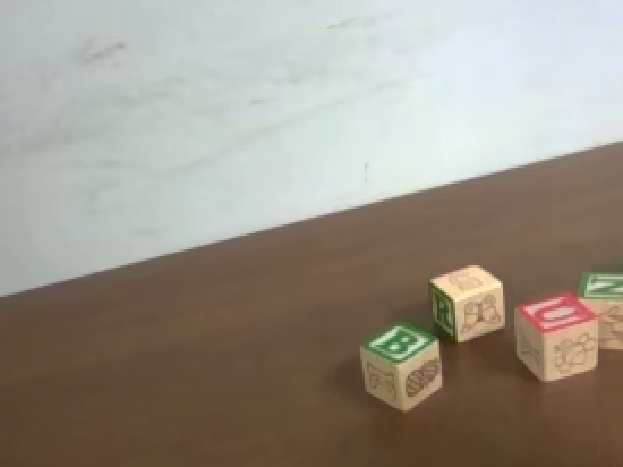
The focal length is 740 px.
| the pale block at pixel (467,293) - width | 4 cm |
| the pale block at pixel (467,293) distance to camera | 41 cm |
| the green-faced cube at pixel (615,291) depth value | 38 cm |
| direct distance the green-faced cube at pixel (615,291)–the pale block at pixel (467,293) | 7 cm |
